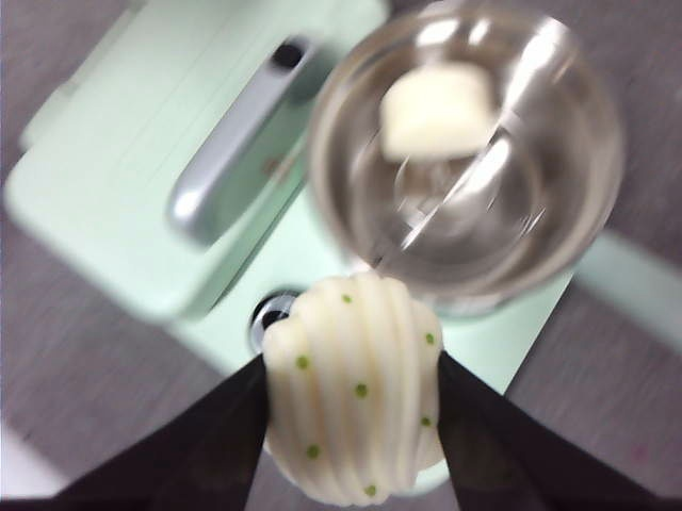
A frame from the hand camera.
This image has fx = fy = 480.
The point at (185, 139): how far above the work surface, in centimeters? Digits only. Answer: 9
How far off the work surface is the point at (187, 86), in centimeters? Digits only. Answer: 9
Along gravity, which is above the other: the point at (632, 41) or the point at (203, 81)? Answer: point at (203, 81)
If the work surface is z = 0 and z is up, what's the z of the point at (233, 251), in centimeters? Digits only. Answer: 8
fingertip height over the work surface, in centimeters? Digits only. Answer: 24
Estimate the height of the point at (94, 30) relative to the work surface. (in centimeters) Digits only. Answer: 0
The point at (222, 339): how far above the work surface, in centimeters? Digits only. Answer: 6
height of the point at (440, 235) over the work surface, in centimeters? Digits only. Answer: 8
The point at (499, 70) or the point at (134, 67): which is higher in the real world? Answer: point at (499, 70)
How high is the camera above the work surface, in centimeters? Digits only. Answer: 37
